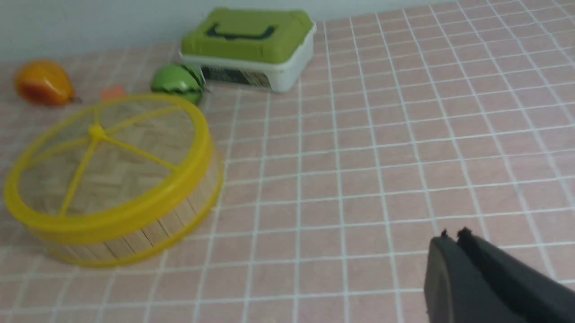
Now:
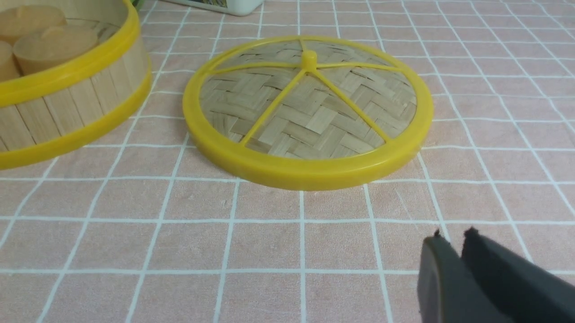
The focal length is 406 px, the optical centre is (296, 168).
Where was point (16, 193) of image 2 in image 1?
[147, 283]
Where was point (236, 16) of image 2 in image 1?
[279, 94]
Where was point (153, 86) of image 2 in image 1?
[224, 177]
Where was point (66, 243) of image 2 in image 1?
[188, 322]
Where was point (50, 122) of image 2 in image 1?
[162, 230]
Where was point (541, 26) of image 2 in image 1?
[550, 69]
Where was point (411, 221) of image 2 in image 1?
hidden
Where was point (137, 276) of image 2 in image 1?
out of view
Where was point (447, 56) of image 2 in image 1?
[460, 117]
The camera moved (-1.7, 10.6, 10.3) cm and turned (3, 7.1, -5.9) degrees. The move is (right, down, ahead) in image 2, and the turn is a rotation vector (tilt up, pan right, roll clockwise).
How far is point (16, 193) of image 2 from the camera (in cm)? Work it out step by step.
Same point in image 1: (147, 283)
Lens distortion: small
Corrected for the turn = (147, 283) rotated by (-3, -7.1, 5.9) degrees = (71, 294)
Disparity in y = 294 − 193 = 101 px
Pixels from centre = 294 − 168 = 126 px
Depth = (focal length × move down − pixels from centre × move ahead) ÷ disparity = (406 × 10.6 − 126 × 10.3) ÷ 101 = (4303.6 − 1297.8) ÷ 101 = 3005.8 ÷ 101 = 29.8 cm
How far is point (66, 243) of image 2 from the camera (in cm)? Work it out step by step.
Same point in image 1: (188, 322)
Lens distortion: small
Corrected for the turn = (188, 322) rotated by (-3, -7.1, 5.9) degrees = (111, 339)
Disparity in y = 339 − 243 = 96 px
Pixels from centre = 339 − 168 = 171 px
Depth = (focal length × move down − pixels from centre × move ahead) ÷ disparity = (406 × 10.6 − 171 × 10.3) ÷ 96 = (4303.6 − 1761.3) ÷ 96 = 2542.3 ÷ 96 = 26.5 cm
